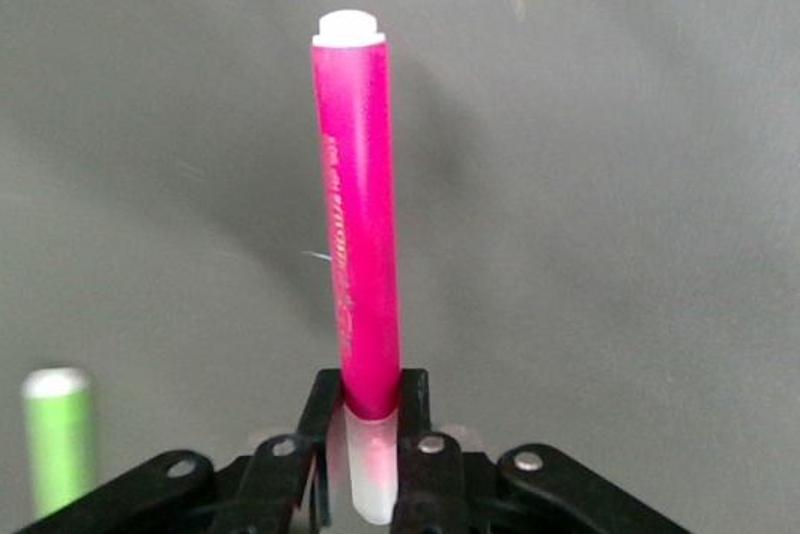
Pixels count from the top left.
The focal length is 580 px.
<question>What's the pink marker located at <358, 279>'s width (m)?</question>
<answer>The true width of the pink marker located at <358, 279> is 0.013 m.</answer>
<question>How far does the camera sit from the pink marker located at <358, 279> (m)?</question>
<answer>The estimated depth of the pink marker located at <358, 279> from the camera is 0.126 m.</answer>
